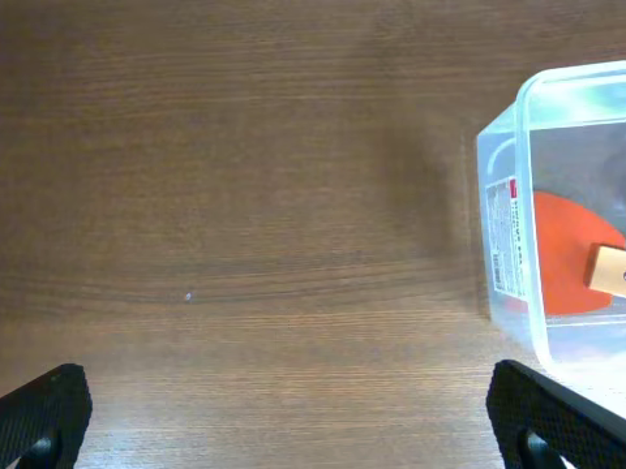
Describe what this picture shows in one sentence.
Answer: A clear plastic bin holding a rounded orange-red item and a pale tan piece stands at the right of a brown wood-grain surface, with two dark gripper tips at the bottom corners.
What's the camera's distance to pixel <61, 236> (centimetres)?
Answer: 36.0 cm
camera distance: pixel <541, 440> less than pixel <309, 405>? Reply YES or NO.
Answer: YES
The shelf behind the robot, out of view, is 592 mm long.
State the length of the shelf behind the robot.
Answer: The shelf behind the robot is 592 mm long.
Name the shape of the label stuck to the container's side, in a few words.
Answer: A rectangle
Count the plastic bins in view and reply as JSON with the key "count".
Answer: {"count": 1}
